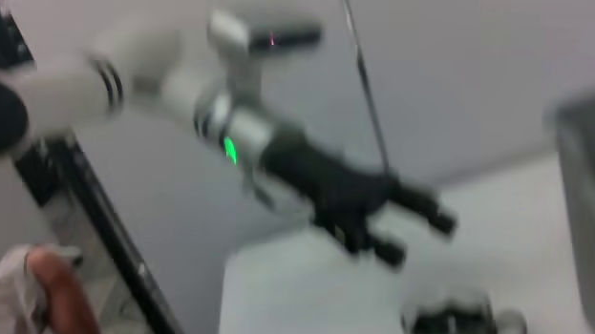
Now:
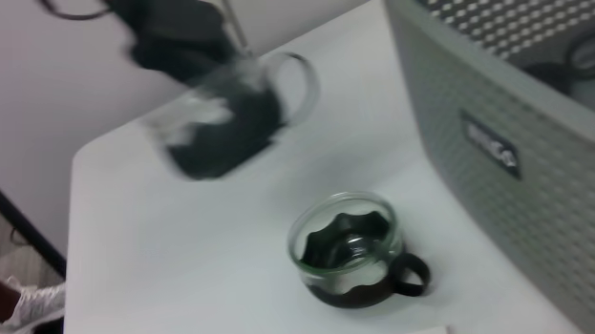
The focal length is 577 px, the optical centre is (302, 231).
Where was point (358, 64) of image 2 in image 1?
[508, 210]
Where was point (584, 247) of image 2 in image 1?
out of view
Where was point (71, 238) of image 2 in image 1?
[222, 328]
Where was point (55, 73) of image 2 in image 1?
[227, 181]
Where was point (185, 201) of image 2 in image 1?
[332, 313]
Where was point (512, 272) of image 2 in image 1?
out of view
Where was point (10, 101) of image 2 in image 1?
[184, 198]
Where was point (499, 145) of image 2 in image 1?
out of view
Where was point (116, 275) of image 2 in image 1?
out of view
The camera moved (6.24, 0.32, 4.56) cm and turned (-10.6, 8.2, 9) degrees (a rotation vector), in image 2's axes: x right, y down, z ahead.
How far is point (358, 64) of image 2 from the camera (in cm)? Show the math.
Match in image 1: (508, 210)
Lens distortion: small
Corrected for the turn = (508, 210) rotated by (10.6, -8.2, -9) degrees = (409, 79)
Shift in x = 409 - 358 = 51 px
Pixels from centre = 409 - 302 = 107 px
Depth = (focal length × move right - pixels from centre × move ahead) / shift = (577 × 6.24 - 107 × 4.56) / 51 = (3600.48 - 487.92) / 51 = 3112.56 / 51 = 61.0 cm
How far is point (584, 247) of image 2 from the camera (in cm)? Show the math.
Match in image 1: out of view, so can't triangulate
Estimated depth ≈ 26.1 cm
